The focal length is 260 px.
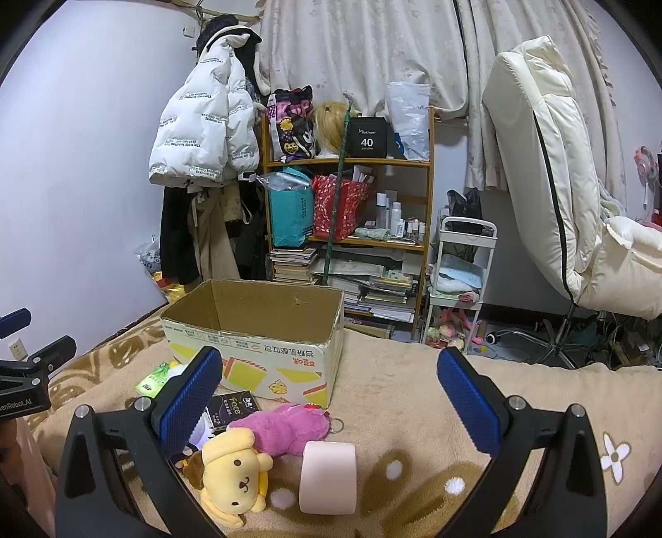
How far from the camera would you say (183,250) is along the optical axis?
1009 mm

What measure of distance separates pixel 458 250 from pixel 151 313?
1568 millimetres

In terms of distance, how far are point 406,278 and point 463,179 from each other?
0.542 m

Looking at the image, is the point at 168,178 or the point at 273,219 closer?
the point at 168,178

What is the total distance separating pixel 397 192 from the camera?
1.047 m

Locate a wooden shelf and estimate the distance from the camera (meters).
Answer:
(428,199), 0.848 meters

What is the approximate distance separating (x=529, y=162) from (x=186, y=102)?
3.968 feet

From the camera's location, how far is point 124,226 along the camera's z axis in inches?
36.55

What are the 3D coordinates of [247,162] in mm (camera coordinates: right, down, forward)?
(-330, -448, 917)

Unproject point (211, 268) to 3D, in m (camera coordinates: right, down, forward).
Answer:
(-0.569, -0.030, 1.142)

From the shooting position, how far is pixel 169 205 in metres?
0.927

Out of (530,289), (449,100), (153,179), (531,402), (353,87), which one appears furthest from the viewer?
(530,289)

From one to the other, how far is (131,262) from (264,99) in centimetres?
104.5

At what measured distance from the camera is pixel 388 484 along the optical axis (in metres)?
0.202

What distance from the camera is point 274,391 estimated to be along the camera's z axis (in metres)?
0.307

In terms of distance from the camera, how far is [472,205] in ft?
2.263

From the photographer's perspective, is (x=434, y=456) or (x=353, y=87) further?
(x=353, y=87)

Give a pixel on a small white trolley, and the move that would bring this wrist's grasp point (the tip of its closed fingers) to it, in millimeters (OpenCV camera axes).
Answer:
(468, 232), offset (438, -170, 592)

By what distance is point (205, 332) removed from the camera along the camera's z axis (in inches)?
11.32

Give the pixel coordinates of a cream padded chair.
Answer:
(538,166)
